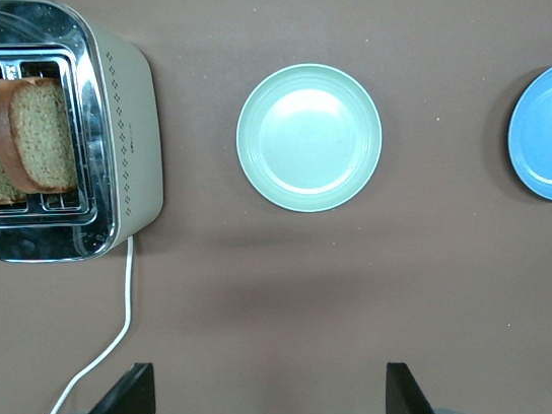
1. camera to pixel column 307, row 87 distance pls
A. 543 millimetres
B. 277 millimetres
A. 543 millimetres
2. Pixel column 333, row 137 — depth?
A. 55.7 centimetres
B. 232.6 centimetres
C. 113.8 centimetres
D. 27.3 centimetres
A. 55.7 centimetres
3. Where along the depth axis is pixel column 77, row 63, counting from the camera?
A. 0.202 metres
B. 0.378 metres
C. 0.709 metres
B. 0.378 metres
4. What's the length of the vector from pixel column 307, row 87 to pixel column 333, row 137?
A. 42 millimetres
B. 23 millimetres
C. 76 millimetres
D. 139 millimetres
C. 76 millimetres
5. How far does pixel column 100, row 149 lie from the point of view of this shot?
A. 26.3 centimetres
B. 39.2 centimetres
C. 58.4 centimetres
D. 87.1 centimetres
B. 39.2 centimetres
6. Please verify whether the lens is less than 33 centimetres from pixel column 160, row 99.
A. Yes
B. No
B. No
